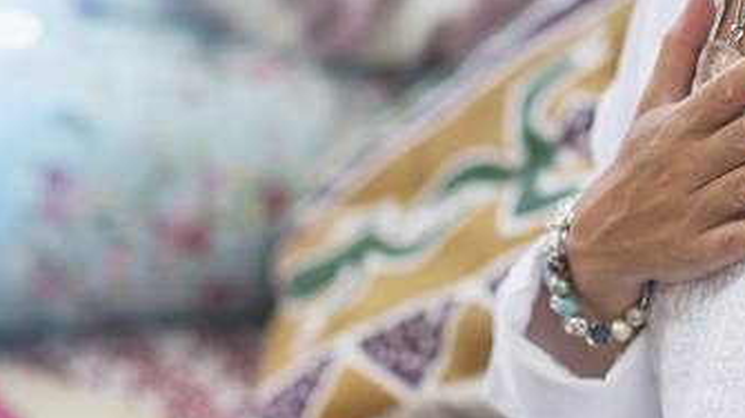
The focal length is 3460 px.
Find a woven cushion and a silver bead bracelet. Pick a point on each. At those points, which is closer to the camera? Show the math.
Woven cushion: at (436, 250), depth ≈ 242.3 cm
Silver bead bracelet: at (572, 303), depth ≈ 189.1 cm
Comparison: 189.1 < 242.3
Closer: silver bead bracelet
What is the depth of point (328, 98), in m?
2.73
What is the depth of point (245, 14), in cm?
280.1
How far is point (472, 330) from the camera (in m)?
2.32
